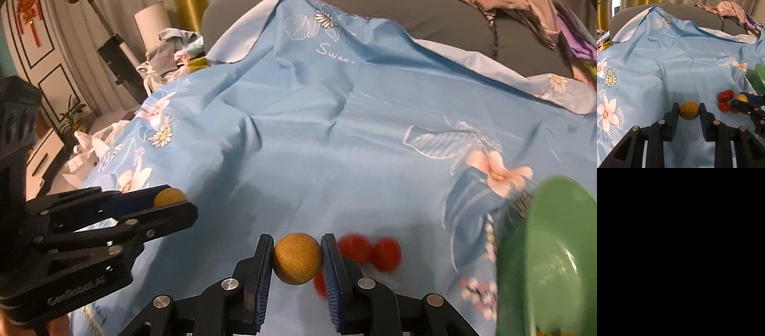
Operator: If I drew a straight line from the spot at pixel (x=764, y=61) to the cloth near (x=675, y=64), how long would it be, in cm? Round it.
Robot: 74 cm or so.
Operator: Could you estimate how far the spot at pixel (x=679, y=44) is from the camera, in cm? Round it.
Robot: That's 35 cm.
Operator: depth from camera for the spot at pixel (x=621, y=63)
I need it in cm. Round it.
Robot: I'd say 25 cm.
Operator: Where along the depth axis is the cloth near (x=675, y=64), counting from the camera, in cm? Round it.
Robot: Looks like 26 cm.
Operator: How much distance separates the camera from the spot at pixel (x=764, y=61), in cm? Round it.
Robot: Looks like 46 cm.
Operator: Straight-line distance, the spot at pixel (x=679, y=44) to the spot at pixel (x=644, y=69), in cm? Round it.
Robot: Somewhere around 20 cm.
Operator: So how far away from us is the spot at pixel (x=678, y=50) in this picture, in cm? Round it.
Robot: Somewhere near 30 cm.
Operator: For the log: distance between the spot at pixel (x=620, y=37) and the spot at pixel (x=685, y=135), in cm? Round it.
Robot: The distance is about 56 cm.
